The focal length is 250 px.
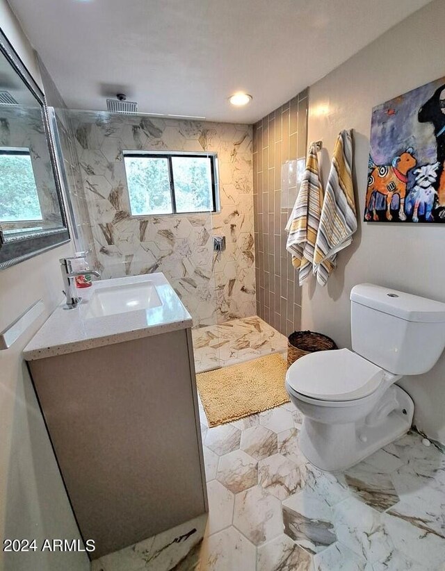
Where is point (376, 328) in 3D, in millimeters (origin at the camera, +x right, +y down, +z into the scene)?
(830, 231, 1340)

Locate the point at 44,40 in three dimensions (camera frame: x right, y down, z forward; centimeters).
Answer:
(-86, -119, 120)

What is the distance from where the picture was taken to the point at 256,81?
171 centimetres

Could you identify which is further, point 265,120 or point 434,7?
point 265,120

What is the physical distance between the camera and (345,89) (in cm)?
154

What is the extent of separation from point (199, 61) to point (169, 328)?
5.13ft

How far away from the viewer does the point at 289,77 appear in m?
1.67

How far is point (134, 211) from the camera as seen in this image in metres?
2.37

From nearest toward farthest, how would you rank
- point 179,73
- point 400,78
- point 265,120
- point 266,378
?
point 400,78, point 179,73, point 266,378, point 265,120

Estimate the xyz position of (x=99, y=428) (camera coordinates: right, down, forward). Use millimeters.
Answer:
(-430, 501, 871)

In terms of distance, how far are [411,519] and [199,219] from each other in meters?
2.47

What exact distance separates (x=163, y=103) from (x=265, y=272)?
1.82 metres

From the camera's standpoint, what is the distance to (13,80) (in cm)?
86

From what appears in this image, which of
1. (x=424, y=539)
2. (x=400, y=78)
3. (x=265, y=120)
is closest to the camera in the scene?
(x=424, y=539)

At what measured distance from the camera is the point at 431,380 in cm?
134

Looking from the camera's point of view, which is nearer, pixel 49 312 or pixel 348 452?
pixel 49 312

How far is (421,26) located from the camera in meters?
1.14

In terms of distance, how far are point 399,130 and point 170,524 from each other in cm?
218

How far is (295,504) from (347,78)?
2.35 meters

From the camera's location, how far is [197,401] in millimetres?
973

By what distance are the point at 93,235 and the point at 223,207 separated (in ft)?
4.33

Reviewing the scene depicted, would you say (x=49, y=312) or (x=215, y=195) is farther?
(x=215, y=195)

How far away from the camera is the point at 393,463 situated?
1302mm
